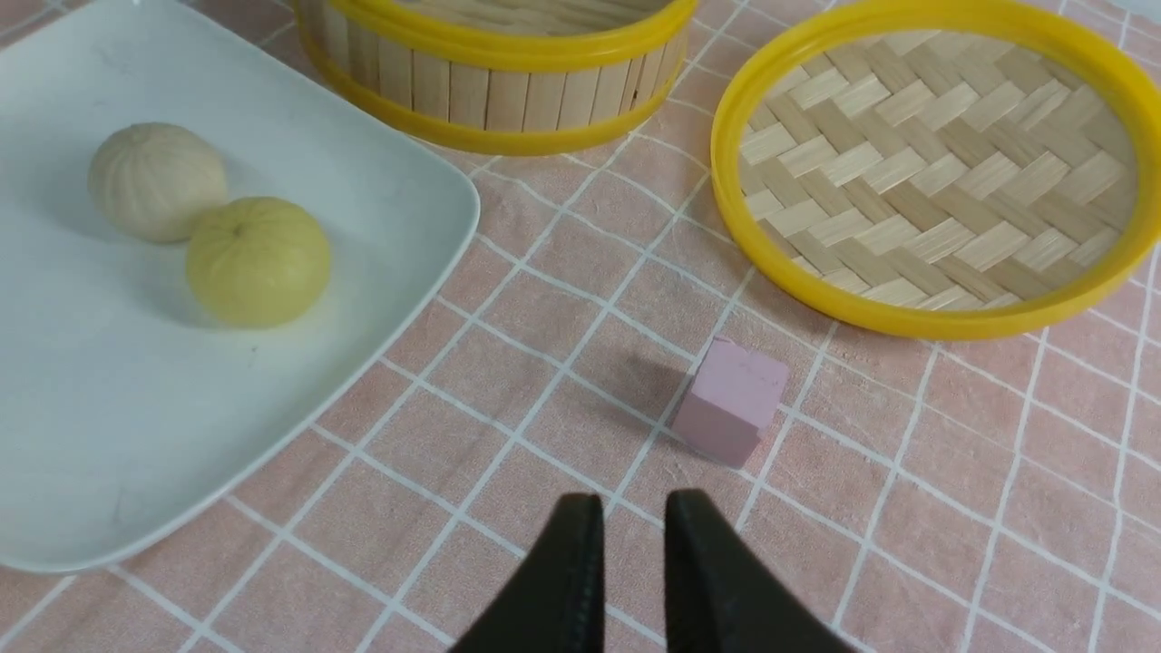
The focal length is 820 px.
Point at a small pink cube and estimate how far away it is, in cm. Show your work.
Pixel: (731, 400)
Edges: (705, 455), (756, 352)
Apparent span = sqrt((756 - 705)**2 + (455 - 352)**2) = 115 px
Actual span ~ 4.8 cm
Depth = focal length * actual span / apparent span = 820 * 4.8 / 115 = 34.2 cm
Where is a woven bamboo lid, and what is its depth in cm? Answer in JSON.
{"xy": [937, 160], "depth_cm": 44.7}
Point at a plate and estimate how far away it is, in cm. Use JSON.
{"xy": [155, 400], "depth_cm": 31.6}
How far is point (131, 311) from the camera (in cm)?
33.7
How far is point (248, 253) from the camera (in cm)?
31.3
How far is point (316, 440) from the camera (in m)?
0.322
